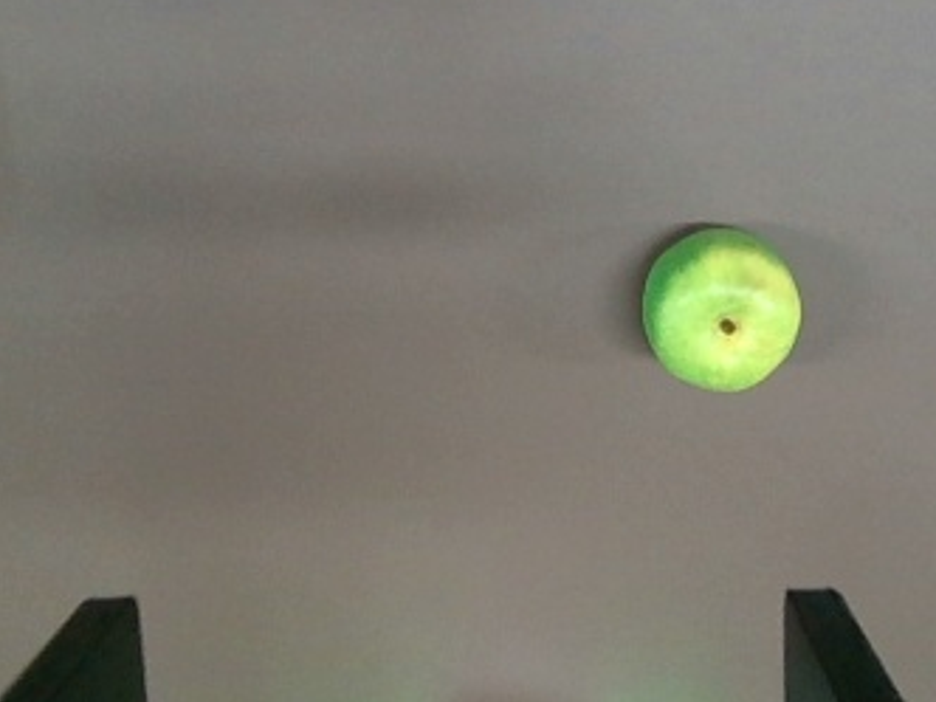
Along the direction of approach, how far does the green apple at column 720, row 297 lie ahead of the tips?

14.6 inches in the pointing direction.

How far across, left or right, is the green apple at column 720, row 297 from the jaws?

Just about 4.1 inches right.

